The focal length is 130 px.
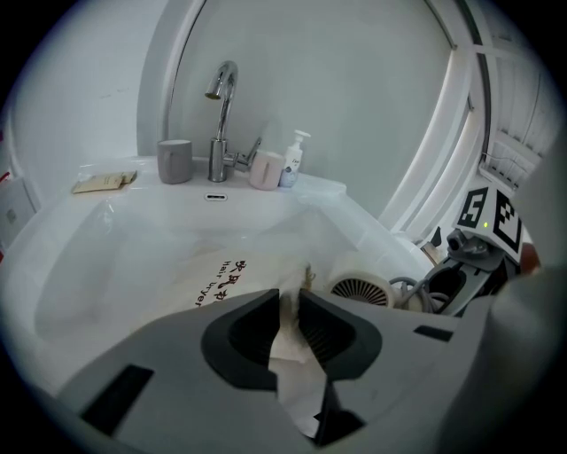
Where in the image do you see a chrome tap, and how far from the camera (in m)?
(224,114), 0.227 m

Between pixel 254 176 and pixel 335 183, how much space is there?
36.7 centimetres

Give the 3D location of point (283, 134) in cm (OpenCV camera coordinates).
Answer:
(-1.4, -35.8, 46.7)

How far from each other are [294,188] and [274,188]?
9.1cm

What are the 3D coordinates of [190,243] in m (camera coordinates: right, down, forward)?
(-0.251, 0.048, 0.305)

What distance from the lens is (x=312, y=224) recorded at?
41.2 cm

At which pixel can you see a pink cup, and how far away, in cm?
[265,169], 31.1 cm

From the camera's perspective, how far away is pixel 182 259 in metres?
0.267

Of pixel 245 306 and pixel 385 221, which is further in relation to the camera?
pixel 385 221

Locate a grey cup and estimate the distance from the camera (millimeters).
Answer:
(175, 160), 221 millimeters

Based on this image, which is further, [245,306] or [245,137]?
[245,137]

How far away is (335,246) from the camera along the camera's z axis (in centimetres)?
34.0

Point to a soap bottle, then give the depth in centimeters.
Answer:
[291,160], 35.4 centimeters

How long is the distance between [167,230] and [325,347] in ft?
1.342

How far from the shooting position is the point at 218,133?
0.253 metres

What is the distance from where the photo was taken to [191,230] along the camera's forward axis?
315 mm

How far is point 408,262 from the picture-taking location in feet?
0.981

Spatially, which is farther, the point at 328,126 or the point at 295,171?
the point at 328,126

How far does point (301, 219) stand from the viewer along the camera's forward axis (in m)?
0.427

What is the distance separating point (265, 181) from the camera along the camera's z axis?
330 mm

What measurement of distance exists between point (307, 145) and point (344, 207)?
306 millimetres
